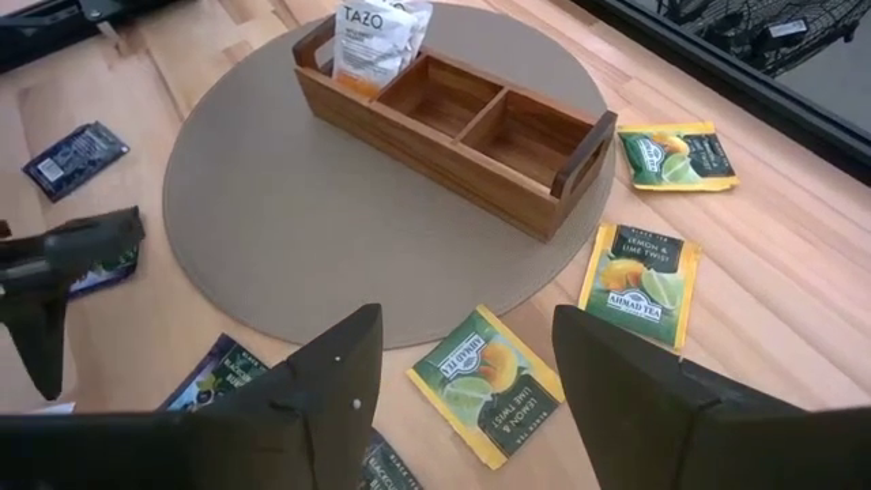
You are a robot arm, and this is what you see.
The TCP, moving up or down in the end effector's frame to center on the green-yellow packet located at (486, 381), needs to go 11.2 centimetres down.
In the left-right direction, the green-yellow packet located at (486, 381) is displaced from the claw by 2.2 centimetres to the right.
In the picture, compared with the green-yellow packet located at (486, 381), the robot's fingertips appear higher.
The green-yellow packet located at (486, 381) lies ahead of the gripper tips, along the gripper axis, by 12.4 centimetres.
